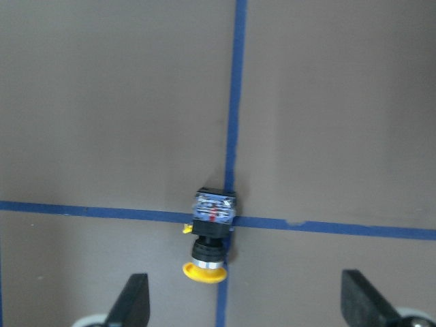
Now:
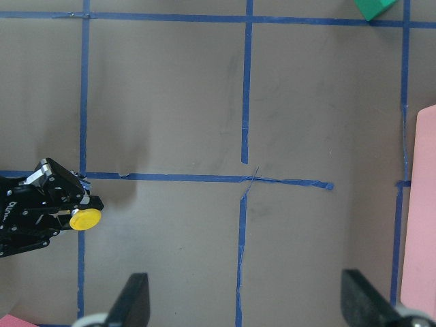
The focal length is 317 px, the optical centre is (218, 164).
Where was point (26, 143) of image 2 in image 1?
[136, 166]
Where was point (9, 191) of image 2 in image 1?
moved
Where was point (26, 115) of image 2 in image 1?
[138, 121]
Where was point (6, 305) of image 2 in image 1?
out of view
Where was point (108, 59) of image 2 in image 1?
[279, 24]
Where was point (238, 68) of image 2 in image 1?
out of view
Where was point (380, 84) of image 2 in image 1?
out of view
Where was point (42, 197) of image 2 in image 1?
moved
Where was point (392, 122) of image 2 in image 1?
out of view
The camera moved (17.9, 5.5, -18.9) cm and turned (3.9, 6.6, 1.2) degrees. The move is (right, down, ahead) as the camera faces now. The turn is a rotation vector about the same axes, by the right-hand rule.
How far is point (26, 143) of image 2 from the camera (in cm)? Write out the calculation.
Match in image 1: (136, 166)
Lens distortion: small
Corrected for the turn = (136, 166) rotated by (-3.9, -6.6, -1.2) degrees = (96, 190)
Disparity in x = 96 - 26 = 70 px
Pixels from centre = 96 - 218 = -122 px
Depth = (focal length × move right - pixels from centre × move ahead) / disparity = (317 × 17.9 - (-122) × (-18.9)) / 70 = (5674.3 - 2305.8) / 70 = 3368.5 / 70 = 48.1 cm
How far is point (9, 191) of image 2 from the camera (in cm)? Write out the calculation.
Match in image 1: it moved, so can't triangulate
Estimated depth ≈ 31.7 cm
